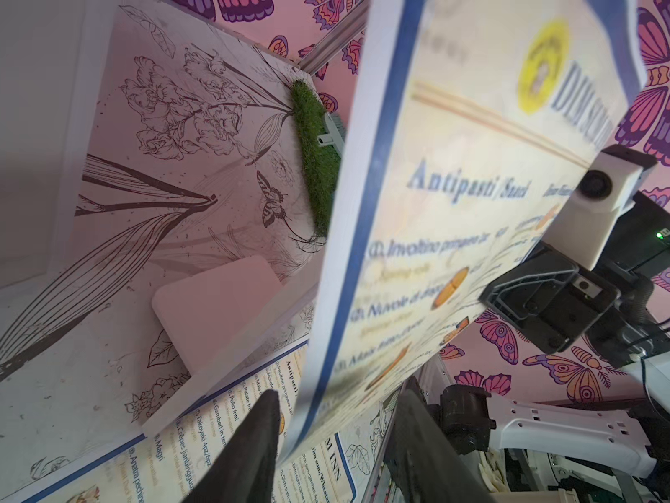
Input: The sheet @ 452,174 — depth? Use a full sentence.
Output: The range from the camera to the sheet @ 452,174 is 2.3 inches.
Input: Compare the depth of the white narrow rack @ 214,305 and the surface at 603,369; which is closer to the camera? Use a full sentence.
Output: Depth-wise, of the white narrow rack @ 214,305 and the surface at 603,369, the nearer is the white narrow rack @ 214,305.
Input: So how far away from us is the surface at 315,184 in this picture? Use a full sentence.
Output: Looking through the camera, the surface at 315,184 is about 21.2 inches away.
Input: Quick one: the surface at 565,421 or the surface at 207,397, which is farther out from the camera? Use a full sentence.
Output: Between the surface at 207,397 and the surface at 565,421, the greater distance from the camera belongs to the surface at 565,421.
